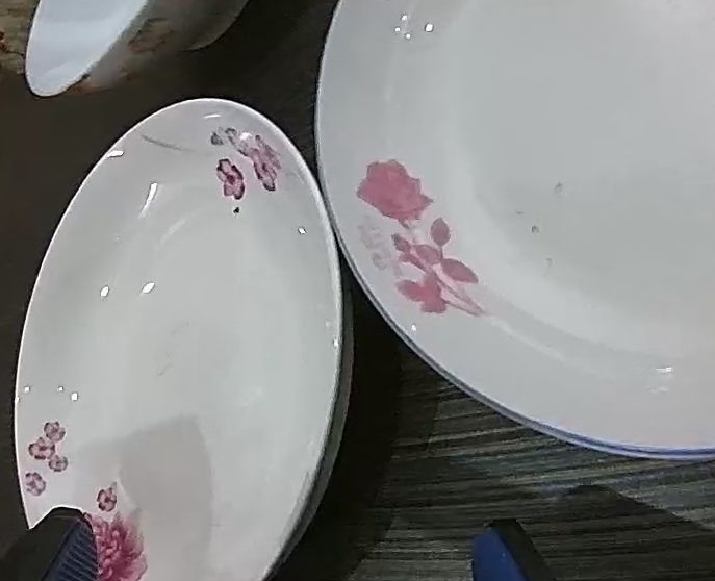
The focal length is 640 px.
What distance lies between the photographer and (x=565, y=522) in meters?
0.137

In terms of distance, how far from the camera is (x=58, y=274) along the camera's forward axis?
0.263 metres

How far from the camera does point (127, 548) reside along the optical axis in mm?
214

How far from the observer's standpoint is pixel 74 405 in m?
0.255

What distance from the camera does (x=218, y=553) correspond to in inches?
7.44

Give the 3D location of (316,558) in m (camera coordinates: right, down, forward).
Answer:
(-0.011, 0.080, 0.179)

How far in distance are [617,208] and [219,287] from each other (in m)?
0.137

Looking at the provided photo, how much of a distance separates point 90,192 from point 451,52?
158mm

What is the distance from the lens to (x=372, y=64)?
0.583 ft

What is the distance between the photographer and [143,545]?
0.695ft

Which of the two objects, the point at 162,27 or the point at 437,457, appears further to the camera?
the point at 162,27

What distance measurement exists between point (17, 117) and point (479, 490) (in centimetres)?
44.7

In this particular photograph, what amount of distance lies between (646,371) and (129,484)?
0.196 metres

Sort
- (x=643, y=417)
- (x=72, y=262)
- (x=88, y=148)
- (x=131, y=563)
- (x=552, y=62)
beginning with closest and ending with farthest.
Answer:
(x=643, y=417), (x=552, y=62), (x=131, y=563), (x=72, y=262), (x=88, y=148)

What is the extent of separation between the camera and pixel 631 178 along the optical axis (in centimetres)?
14.2

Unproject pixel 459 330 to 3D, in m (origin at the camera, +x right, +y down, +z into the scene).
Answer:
(0.022, 0.008, 0.136)

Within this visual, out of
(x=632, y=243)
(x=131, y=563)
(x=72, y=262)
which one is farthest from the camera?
(x=72, y=262)

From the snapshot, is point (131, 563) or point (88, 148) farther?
point (88, 148)

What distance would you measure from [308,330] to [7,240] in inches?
12.03

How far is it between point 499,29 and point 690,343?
0.106 meters

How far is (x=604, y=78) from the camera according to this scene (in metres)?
0.151

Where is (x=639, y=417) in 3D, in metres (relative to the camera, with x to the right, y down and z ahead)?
(0.051, 0.021, 0.104)
